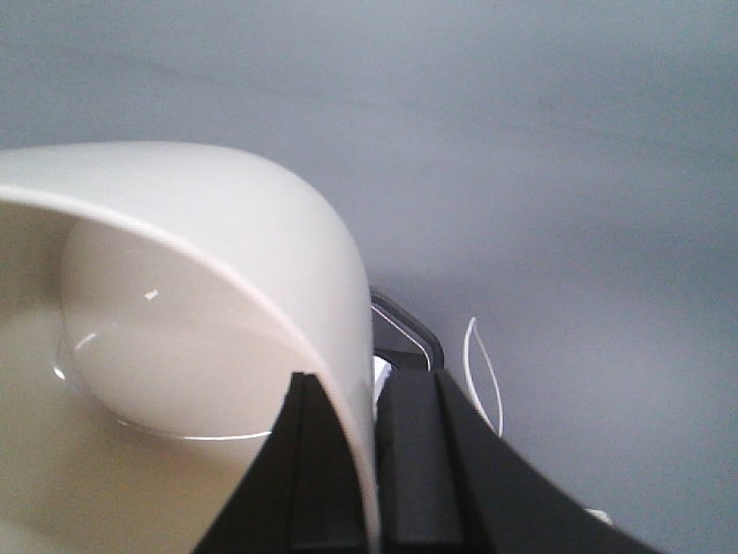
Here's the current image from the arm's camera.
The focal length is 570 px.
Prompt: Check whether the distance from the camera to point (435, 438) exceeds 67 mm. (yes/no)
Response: Yes

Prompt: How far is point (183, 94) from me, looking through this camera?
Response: The distance between the lens and point (183, 94) is 1109 mm.

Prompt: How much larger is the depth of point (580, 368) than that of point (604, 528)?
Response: Behind point (604, 528), at a greater camera distance, sits point (580, 368), by 977 mm.

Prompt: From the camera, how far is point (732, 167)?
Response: Relative to the camera, point (732, 167) sits at a depth of 1016 mm.

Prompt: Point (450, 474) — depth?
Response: Point (450, 474) lies at roughly 92 mm from the camera.

